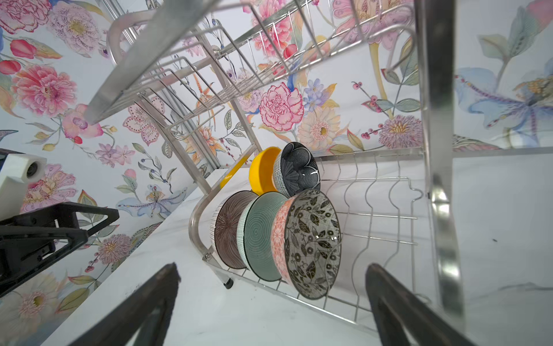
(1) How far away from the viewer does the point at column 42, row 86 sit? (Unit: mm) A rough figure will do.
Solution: 529 millimetres
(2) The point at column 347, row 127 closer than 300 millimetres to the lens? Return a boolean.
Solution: False
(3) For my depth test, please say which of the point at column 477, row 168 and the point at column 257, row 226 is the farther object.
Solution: The point at column 477, row 168
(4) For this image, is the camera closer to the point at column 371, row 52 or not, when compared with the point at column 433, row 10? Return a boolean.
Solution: False
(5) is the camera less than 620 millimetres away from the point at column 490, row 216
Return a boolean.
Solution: True
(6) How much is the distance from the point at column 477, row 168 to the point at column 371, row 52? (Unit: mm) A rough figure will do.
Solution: 269 millimetres
